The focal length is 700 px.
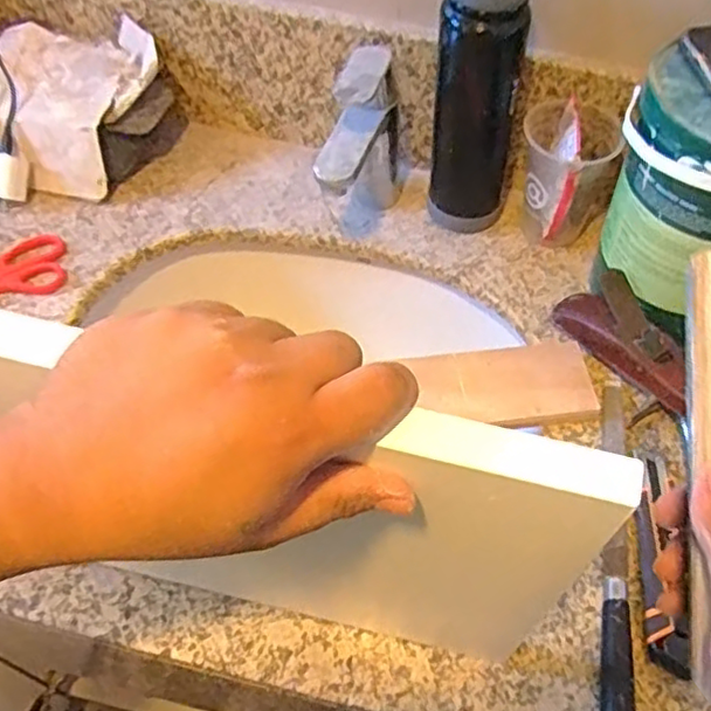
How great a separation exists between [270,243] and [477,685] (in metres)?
0.516

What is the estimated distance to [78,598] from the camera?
54.4 cm

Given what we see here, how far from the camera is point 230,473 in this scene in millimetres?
239

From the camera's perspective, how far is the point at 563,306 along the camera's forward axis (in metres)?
0.678

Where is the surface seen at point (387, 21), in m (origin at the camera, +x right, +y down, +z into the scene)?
(0.035, -0.321, 0.743)

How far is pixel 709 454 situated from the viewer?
0.248 metres

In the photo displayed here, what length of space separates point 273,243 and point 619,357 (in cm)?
39.1

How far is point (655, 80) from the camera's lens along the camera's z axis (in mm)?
565

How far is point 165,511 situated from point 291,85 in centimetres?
67.5

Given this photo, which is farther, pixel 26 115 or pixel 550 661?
pixel 26 115

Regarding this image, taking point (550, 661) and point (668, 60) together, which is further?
point (668, 60)

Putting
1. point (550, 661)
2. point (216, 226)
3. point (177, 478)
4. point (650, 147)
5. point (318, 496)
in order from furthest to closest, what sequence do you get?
point (216, 226) > point (650, 147) > point (550, 661) > point (318, 496) > point (177, 478)

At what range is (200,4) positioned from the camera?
2.593 feet

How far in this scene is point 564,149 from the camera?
0.685m

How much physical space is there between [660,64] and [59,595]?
63.2 cm

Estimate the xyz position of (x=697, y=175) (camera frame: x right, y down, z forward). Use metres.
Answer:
(0.256, -0.132, 0.523)

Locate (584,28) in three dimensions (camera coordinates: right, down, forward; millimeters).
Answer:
(215, -298, 682)

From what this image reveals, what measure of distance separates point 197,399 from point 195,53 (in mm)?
694

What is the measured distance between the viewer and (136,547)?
0.247 meters

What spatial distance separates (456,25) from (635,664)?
0.554 metres

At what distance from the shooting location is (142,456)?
0.240 metres

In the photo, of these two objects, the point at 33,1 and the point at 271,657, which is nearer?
the point at 271,657

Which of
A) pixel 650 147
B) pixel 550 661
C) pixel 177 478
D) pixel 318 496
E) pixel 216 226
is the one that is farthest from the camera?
pixel 216 226
